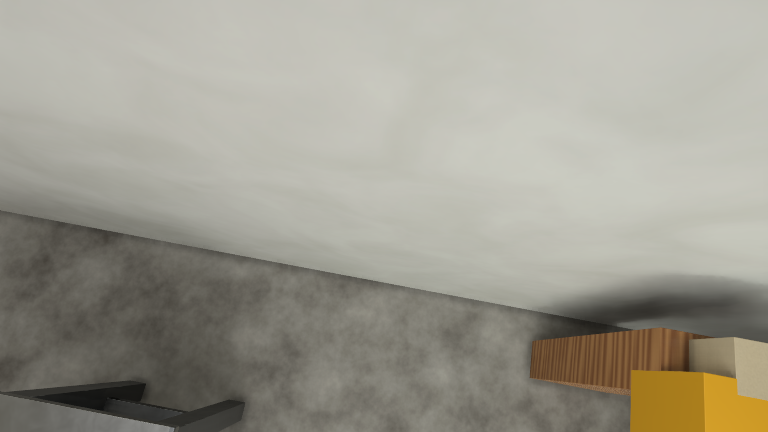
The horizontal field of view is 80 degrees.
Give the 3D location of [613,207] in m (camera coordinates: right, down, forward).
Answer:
(0.477, -0.018, 0.961)

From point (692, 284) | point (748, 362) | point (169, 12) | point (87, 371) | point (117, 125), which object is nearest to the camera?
point (169, 12)

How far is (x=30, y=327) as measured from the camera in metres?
2.24

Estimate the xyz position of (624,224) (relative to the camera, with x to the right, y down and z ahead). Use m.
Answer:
(0.540, 0.019, 1.039)

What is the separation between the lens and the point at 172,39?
0.68m

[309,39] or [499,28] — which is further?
[309,39]

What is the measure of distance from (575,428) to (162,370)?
2.00 m

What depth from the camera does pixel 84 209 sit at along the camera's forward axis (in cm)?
198.3

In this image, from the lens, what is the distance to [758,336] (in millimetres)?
1959

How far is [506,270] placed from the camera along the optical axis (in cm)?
165.3

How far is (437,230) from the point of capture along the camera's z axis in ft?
4.40

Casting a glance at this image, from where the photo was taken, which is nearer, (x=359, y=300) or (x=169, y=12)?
(x=169, y=12)

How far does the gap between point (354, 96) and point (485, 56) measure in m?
0.23

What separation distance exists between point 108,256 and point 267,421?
1.16m

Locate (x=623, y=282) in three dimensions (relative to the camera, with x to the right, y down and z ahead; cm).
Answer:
(78.7, 21.8, 151.8)

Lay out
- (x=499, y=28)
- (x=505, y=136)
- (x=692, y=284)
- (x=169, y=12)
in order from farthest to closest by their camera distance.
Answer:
(x=692, y=284)
(x=505, y=136)
(x=169, y=12)
(x=499, y=28)

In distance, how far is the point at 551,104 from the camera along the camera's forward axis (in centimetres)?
65.9

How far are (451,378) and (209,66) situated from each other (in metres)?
1.94

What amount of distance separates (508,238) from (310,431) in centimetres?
145.8

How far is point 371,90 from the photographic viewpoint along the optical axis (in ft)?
2.32

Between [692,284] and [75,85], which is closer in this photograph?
[75,85]

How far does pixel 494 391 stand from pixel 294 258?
3.819ft

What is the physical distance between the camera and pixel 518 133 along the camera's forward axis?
29.54 inches
